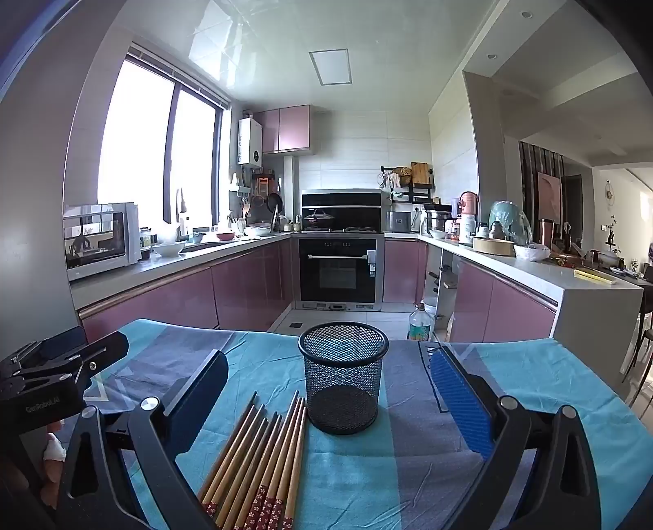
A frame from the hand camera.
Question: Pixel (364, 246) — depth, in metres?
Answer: Close to 2.432 m.

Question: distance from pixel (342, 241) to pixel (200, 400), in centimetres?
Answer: I'd say 242.7 cm.

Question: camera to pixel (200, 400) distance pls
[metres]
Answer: About 0.079 m from the camera.

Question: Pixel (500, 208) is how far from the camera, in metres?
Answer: Roughly 1.339 m from the viewpoint.

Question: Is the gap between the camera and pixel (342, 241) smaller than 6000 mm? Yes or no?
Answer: Yes

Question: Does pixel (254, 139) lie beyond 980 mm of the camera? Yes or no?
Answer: Yes

